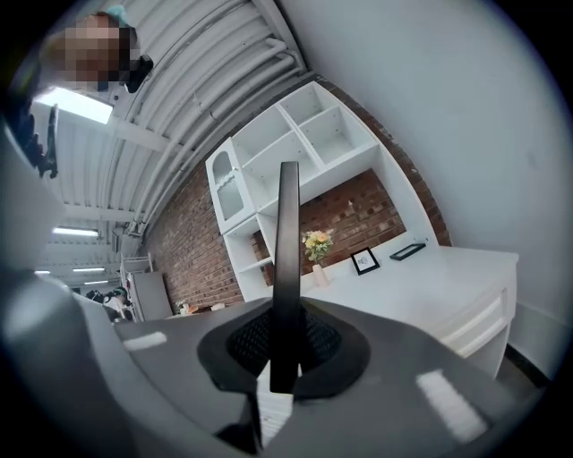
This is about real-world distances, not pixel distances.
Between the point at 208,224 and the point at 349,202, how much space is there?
1.317 meters

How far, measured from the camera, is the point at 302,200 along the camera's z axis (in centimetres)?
79.2

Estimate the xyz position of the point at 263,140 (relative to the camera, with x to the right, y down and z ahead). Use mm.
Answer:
(-181, -688, 924)

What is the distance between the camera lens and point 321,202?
86.3cm

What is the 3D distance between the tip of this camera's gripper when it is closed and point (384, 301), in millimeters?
357

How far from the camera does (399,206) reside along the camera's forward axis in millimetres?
569

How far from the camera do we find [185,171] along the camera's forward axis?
1.504m

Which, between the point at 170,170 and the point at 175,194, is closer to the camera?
the point at 170,170

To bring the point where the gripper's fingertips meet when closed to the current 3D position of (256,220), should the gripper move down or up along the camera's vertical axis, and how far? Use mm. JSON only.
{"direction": "up", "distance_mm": 107}

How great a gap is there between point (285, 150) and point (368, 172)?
542 millimetres

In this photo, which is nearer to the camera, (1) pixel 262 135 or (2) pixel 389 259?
(2) pixel 389 259

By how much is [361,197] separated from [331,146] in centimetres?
37.8

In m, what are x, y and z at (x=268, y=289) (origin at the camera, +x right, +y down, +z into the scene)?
(-0.132, 0.413, 0.893)

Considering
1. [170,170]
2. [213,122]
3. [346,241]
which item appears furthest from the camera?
[170,170]

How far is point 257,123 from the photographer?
776 millimetres

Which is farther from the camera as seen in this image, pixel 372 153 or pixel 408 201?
pixel 372 153

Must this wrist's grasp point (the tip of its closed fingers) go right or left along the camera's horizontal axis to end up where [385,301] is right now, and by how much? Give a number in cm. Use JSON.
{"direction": "right", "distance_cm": 26.8}

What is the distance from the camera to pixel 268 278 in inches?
38.73

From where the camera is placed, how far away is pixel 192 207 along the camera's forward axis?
4.718 feet

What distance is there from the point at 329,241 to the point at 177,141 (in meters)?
1.726

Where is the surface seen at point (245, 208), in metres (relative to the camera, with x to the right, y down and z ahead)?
(-0.223, -0.115, 0.707)

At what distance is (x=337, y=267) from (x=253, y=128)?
3.472 ft

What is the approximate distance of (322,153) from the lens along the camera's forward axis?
788 mm

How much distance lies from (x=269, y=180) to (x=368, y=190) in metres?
0.662

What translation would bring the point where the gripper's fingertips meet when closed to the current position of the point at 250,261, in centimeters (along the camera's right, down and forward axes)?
(-23.8, 15.6, 76.2)

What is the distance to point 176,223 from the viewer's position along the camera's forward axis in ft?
5.213

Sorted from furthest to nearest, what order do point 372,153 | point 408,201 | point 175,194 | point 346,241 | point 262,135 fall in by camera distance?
point 175,194 → point 262,135 → point 346,241 → point 372,153 → point 408,201
